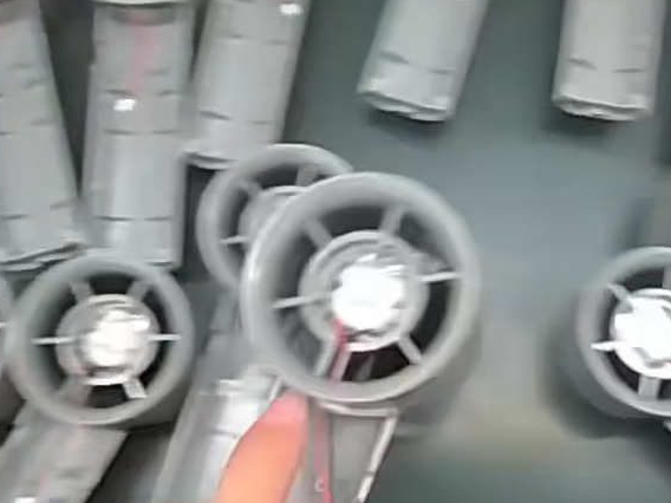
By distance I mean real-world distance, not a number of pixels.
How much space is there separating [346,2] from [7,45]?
0.140m

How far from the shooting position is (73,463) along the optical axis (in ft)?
1.026

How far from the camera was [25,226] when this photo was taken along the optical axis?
0.343 meters

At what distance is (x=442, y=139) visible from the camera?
382 mm

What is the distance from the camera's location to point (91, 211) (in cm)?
33.6

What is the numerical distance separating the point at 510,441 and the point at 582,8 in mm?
180

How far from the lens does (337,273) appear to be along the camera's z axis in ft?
0.744

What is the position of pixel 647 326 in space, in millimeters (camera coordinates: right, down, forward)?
(111, 27, 296)

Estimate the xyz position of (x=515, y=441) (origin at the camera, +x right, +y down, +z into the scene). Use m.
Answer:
(0.076, 0.079, 0.352)

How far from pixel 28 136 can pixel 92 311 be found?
8.5 cm

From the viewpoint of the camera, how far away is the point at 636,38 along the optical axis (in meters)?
0.334

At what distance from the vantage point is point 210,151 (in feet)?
1.103

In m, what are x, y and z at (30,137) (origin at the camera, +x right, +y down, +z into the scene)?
(-0.117, -0.045, 0.353)

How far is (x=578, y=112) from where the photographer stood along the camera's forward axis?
33.4 cm

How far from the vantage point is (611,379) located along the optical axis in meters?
0.287
